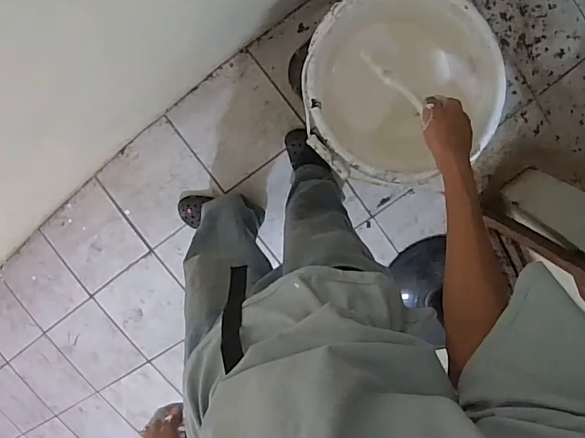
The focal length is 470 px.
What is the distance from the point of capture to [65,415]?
1.707 meters

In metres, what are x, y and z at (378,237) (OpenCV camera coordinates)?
(0.254, 0.055, 1.359)

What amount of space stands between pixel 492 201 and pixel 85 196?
1.265 m

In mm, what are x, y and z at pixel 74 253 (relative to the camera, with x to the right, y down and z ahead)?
(-736, 124, 1458)

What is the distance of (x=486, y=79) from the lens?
632 millimetres

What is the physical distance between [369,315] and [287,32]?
0.970m

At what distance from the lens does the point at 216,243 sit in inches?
39.17

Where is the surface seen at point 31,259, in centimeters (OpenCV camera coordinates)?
(-93.3, 15.6, 148.7)

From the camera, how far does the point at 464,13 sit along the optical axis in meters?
0.580

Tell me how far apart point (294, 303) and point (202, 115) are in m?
0.924

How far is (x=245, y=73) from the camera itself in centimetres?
124.2

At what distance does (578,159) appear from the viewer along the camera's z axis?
4.145 ft

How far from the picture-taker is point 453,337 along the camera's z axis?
0.422 metres

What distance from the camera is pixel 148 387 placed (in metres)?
1.603

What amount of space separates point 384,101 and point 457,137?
0.257 meters

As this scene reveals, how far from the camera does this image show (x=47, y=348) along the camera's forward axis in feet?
5.261
